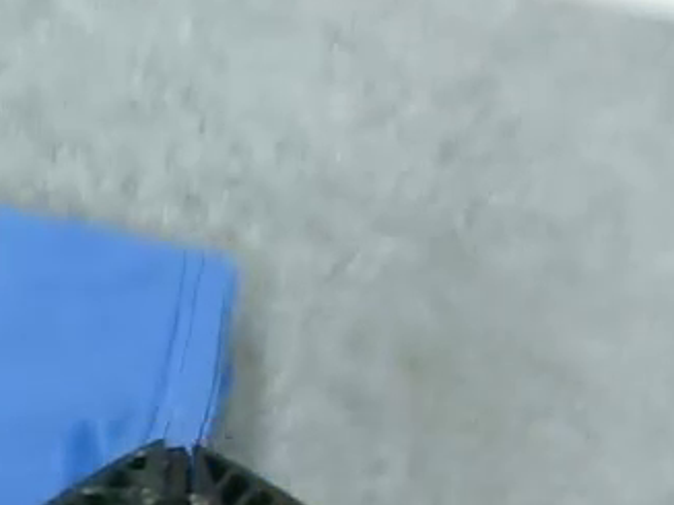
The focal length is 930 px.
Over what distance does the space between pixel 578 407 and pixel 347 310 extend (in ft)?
0.36

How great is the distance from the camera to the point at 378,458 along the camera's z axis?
35.6 centimetres

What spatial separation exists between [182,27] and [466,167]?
5.36 inches

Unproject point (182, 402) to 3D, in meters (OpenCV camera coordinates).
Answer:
(-0.050, 0.049, 0.299)

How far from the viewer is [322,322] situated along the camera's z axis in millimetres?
367

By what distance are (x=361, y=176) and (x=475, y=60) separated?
0.289 feet

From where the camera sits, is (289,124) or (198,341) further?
(289,124)

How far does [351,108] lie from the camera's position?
0.41 metres

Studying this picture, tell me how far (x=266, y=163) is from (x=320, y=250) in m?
0.04

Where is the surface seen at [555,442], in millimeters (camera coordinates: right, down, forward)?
(89, 78, 391)

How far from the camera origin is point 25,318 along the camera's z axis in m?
0.29

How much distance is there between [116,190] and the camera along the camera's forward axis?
0.35 m

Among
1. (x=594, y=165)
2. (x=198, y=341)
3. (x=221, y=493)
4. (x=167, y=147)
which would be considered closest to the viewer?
(x=221, y=493)

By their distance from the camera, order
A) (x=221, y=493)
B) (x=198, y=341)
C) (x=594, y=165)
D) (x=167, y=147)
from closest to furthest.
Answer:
(x=221, y=493)
(x=198, y=341)
(x=167, y=147)
(x=594, y=165)

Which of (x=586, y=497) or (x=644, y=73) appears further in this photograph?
(x=644, y=73)

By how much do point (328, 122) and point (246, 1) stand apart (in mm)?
63

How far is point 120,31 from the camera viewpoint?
37.6 cm

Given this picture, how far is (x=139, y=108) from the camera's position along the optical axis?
36.8cm

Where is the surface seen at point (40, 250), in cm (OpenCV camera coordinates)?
(-9.7, -0.1, 30.1)

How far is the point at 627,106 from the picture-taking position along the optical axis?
18.53 inches

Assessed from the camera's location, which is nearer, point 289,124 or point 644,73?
point 289,124

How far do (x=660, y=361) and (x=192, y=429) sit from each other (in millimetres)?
228

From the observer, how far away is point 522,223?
423mm
